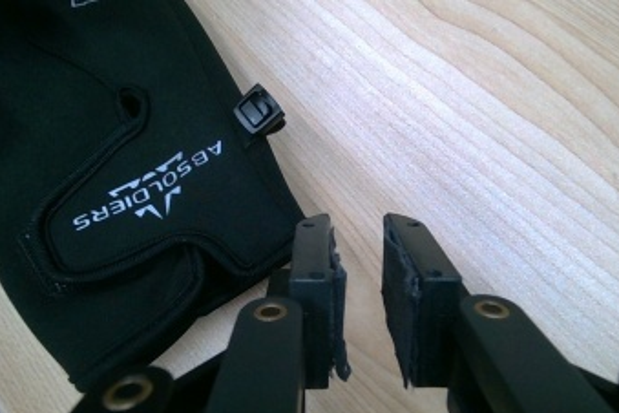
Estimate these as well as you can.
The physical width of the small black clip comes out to 0.012 m.
